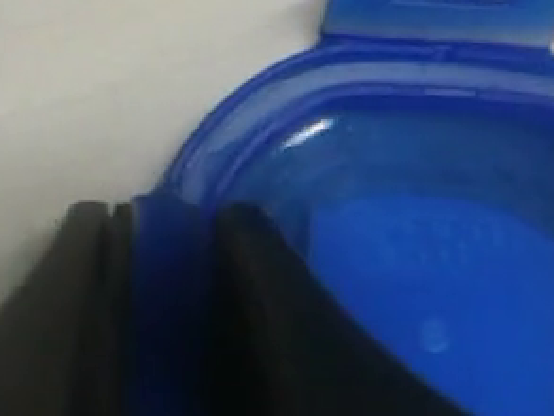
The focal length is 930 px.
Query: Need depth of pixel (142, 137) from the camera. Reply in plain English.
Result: It's roughly 0.132 metres from the lens.
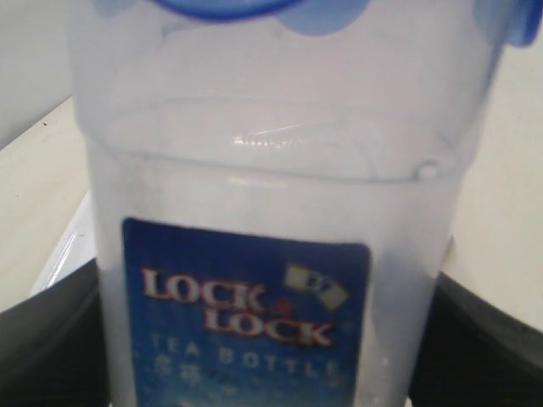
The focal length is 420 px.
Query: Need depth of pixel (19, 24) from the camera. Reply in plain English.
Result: It's roughly 0.581 metres from the lens.
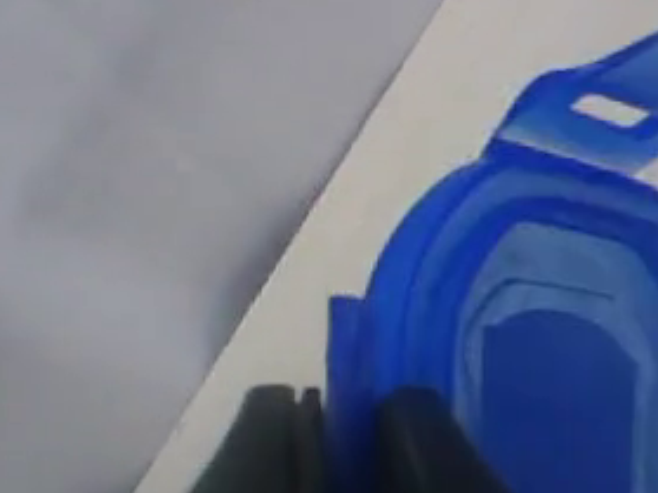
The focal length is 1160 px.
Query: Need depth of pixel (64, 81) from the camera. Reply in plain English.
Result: It's roughly 0.528 metres from the lens.
